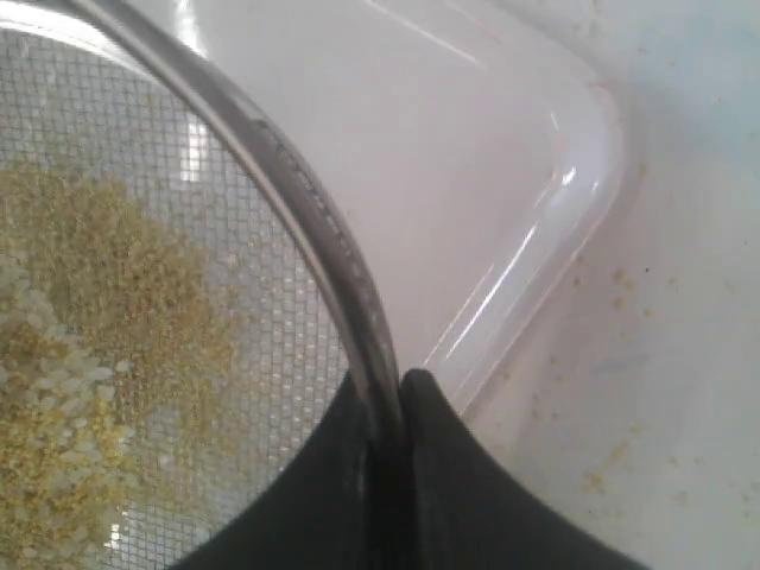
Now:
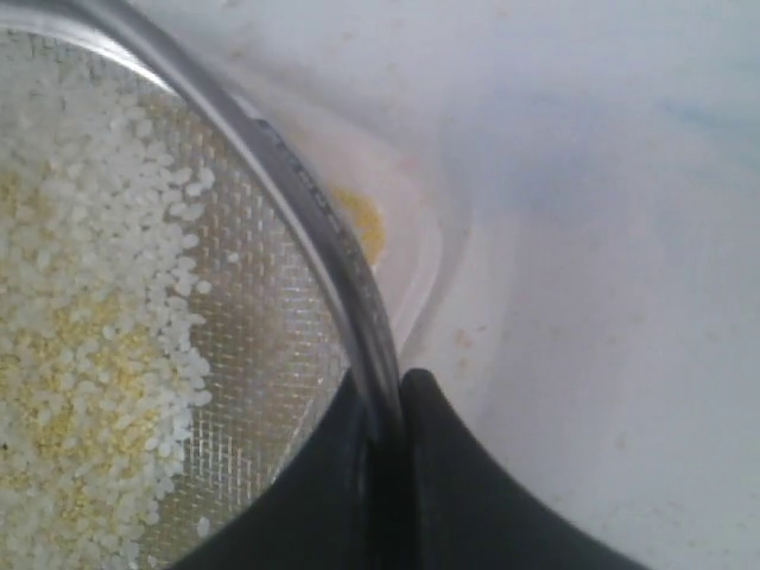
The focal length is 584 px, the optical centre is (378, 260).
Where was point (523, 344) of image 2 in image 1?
[689, 295]
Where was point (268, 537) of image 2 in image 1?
on the gripper
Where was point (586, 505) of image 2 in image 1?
[720, 477]
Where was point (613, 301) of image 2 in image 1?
out of view
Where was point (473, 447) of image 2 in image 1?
on the gripper
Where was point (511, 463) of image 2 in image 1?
[648, 419]
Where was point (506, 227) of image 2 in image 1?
[699, 165]
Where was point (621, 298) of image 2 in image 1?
out of view
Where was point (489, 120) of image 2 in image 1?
[706, 46]
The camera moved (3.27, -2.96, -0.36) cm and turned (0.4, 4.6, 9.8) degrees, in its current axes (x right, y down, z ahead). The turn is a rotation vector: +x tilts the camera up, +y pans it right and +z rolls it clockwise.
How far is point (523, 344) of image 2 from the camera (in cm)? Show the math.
Match in image 1: (689, 295)
Lens distortion: small
Without the rotation = (689, 295) rotated by (-0.4, -4.6, -9.8) degrees = (633, 250)
Disparity in x = 633 − 523 = 110 px
Pixels from centre = 633 − 378 = 255 px
Depth = (focal length × move right − pixels from centre × move ahead) ÷ disparity = (584 × 3.27 − 255 × (-0.36)) ÷ 110 = (1909.68 − (-91.8)) ÷ 110 = 2001.48 ÷ 110 = 18.2 cm
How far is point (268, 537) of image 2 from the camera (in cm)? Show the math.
Match in image 1: it moves with the camera, so can't triangulate
Depth ≈ 6.5 cm
